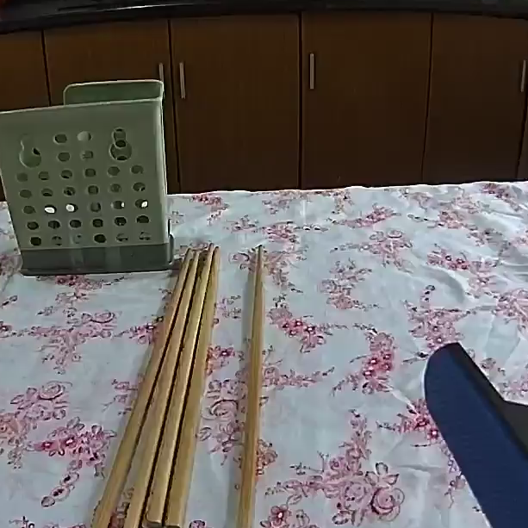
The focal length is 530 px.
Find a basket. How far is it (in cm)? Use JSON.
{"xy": [84, 179], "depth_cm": 37.9}
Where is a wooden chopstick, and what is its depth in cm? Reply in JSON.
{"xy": [185, 455], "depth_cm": 24.6}
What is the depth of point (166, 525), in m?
0.21
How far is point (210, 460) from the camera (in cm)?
24.5
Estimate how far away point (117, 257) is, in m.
0.41
